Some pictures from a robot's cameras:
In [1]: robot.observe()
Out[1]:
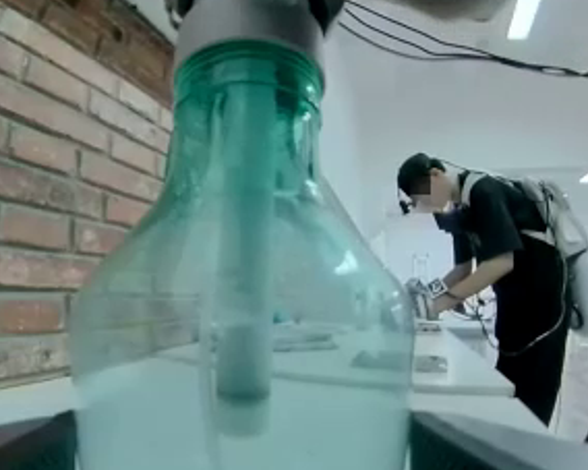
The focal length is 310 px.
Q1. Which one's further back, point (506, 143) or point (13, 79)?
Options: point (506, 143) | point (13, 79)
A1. point (506, 143)

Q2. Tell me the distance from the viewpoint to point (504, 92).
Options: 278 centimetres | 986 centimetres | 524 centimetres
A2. 278 centimetres

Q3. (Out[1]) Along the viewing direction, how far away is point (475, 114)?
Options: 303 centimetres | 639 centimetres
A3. 303 centimetres

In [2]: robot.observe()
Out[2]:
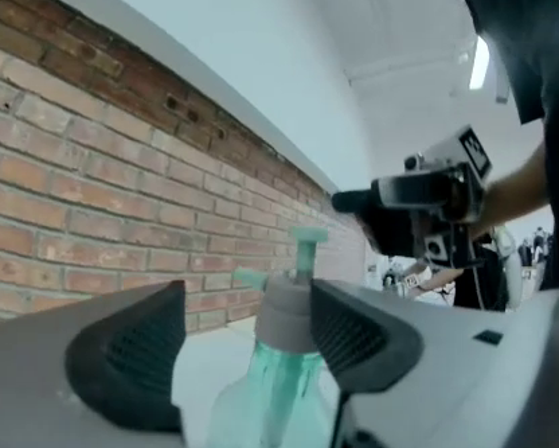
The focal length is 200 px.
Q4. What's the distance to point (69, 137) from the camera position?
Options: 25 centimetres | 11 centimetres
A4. 25 centimetres

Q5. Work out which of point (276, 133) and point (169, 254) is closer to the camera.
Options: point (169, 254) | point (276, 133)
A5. point (169, 254)

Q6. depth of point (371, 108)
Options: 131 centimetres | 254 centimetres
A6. 254 centimetres

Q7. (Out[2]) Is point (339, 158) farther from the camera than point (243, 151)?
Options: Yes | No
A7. Yes

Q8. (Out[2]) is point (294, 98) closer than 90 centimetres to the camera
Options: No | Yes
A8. Yes

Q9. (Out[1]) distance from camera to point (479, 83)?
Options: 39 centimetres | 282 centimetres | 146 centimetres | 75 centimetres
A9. 282 centimetres

